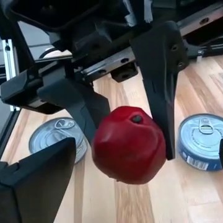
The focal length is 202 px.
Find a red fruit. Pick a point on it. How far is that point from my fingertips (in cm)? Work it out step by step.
Where the fingertips would meet: at (148, 146), depth ≈ 10.9 cm
Red fruit: at (129, 152), depth ≈ 10.1 cm
Ahead = object depth − fingertip depth = 10.1 − 10.9 = -0.8 cm
Right of the fingertips ≈ -1.1 cm
Down from the fingertips ≈ 0.2 cm
Distance = √(ahead² + right² + down²) = √((-0.8)² + (-1.1)² + 0.2²) = 1.4 cm
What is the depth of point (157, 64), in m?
0.126
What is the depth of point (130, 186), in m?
0.274
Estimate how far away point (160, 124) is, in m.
0.127
